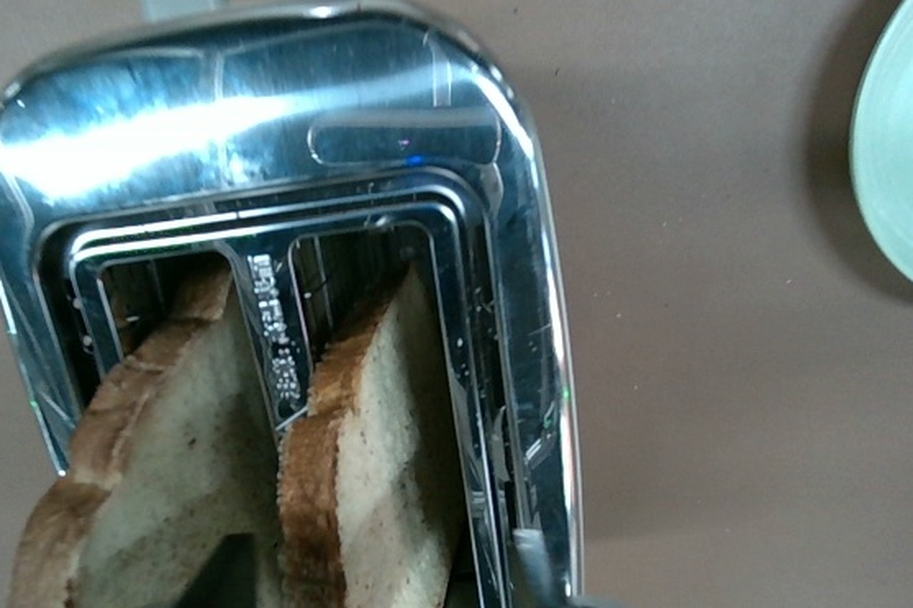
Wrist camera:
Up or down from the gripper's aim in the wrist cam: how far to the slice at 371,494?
A correction of 19 mm up.
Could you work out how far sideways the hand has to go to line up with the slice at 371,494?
Maybe 3 mm left.
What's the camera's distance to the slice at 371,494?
158 mm from the camera.
